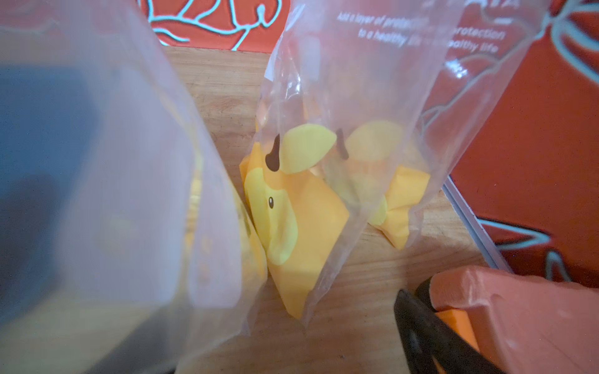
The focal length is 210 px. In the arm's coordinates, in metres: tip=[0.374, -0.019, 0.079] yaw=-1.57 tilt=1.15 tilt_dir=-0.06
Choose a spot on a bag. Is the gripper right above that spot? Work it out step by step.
Bag: at (321, 172)
Going straight down, the gripper lands at: (281, 323)
Offset right in the picture: about 0.009 m
Offset up in the picture: about 0.047 m
Picture right, in the arm's axes = (cos(yaw), sin(yaw)) = (cos(-1.57), sin(-1.57)) = (0.001, -1.000)
Picture up, in the arm's axes = (-sin(yaw), cos(yaw)) = (1.000, 0.001)
Move = offset right * picture right + offset up * picture up = 0.009 * (0.001, -1.000) + 0.047 * (1.000, 0.001) = (0.047, -0.009) m
Goal = tip + move = (0.374, -0.019) + (0.047, -0.009) = (0.421, -0.028) m
Distance to move = sqrt(0.047^2 + (-0.009)^2) = 0.048 m
Lined up (within 0.02 m)? 0.048 >= 0.02, so no
